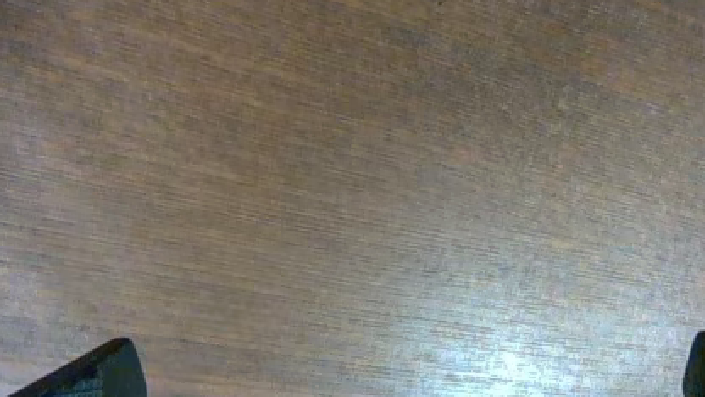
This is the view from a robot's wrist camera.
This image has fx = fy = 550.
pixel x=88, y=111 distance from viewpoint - 14.4 centimetres
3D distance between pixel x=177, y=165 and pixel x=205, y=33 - 3.5 centimetres
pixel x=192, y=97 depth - 14.3 centimetres
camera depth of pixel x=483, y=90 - 14.5 centimetres
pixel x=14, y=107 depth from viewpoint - 14.3 centimetres
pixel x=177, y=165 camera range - 15.0 centimetres
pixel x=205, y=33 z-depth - 13.8 centimetres
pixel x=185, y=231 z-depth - 15.7 centimetres
